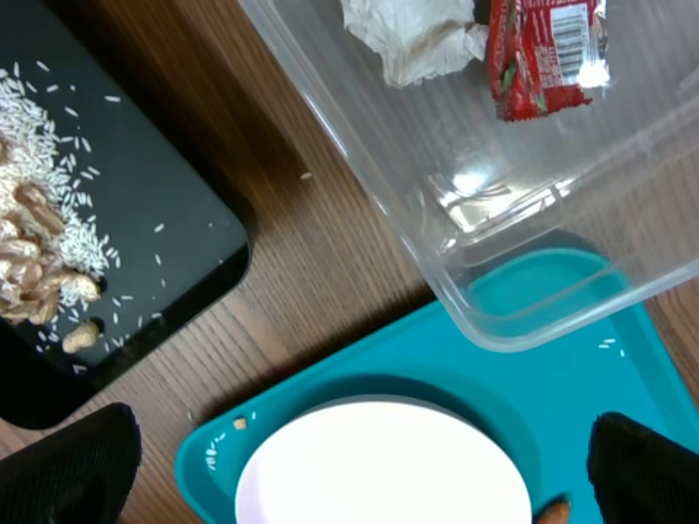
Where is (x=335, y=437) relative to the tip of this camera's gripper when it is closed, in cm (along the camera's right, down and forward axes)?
(-1.1, 7.7, 20.2)

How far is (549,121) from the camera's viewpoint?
0.753 feet

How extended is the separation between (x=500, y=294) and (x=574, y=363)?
0.064 m

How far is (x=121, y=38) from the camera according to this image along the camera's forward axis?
0.236 m

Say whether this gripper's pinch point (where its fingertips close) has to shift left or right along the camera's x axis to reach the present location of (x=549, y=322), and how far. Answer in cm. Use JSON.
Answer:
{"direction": "right", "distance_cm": 6.6}

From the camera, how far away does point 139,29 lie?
9.20 inches

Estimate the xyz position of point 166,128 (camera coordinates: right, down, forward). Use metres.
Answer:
(-0.095, -0.069, 0.249)

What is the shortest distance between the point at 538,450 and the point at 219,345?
211 millimetres

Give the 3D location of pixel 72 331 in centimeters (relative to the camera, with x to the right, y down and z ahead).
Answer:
(-16.7, 4.2, 28.9)

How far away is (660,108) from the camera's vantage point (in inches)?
8.79

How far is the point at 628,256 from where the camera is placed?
250 millimetres

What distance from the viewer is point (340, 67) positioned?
228 mm

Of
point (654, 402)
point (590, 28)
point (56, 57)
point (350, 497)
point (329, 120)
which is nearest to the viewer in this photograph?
point (329, 120)

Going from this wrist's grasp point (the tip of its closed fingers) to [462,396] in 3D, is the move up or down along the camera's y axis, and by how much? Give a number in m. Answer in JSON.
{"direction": "down", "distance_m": 0.048}

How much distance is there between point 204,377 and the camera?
300 millimetres

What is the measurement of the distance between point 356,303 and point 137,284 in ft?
0.415

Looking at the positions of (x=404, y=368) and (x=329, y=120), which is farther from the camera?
(x=404, y=368)

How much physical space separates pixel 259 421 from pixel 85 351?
115mm

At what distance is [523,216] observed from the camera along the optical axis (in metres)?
0.246

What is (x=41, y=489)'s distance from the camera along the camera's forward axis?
0.069 m

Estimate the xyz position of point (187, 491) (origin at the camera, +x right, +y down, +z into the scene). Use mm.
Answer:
(-106, 150, 311)

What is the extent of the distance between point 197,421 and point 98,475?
0.804 feet

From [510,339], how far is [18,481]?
0.447 feet

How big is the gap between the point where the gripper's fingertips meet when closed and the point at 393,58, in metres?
0.164

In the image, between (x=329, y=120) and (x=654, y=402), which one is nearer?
(x=329, y=120)

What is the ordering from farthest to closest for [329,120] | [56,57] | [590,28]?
[56,57] > [590,28] > [329,120]

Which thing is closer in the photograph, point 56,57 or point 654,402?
point 56,57
